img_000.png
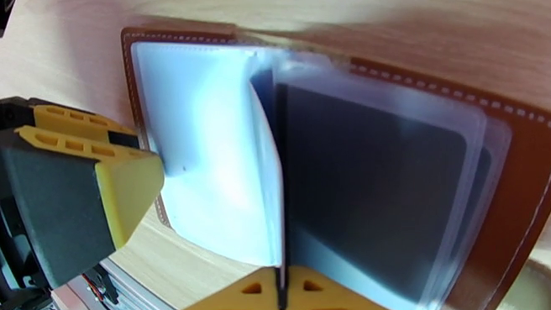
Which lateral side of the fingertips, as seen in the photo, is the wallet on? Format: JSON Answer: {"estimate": "right"}
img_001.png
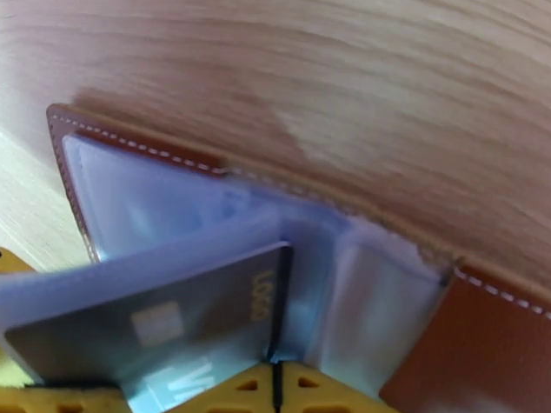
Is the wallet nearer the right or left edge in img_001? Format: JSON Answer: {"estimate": "right"}
